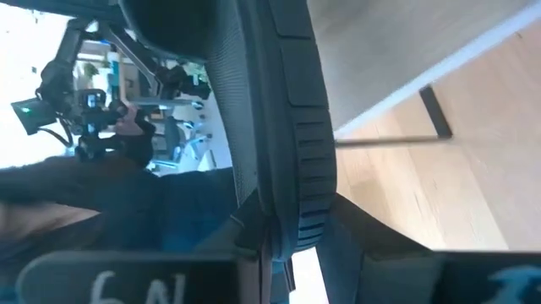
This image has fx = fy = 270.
distance camera to the surface at 471,100 - 22.7 centimetres.
greater camera distance (the surface at 428,115, the surface at 363,225) - The surface at 428,115.
the surface at 284,24 depth from viewpoint - 8.2 centimetres.
the surface at 363,225 → the surface at 288,192 length - 2.1 centimetres.
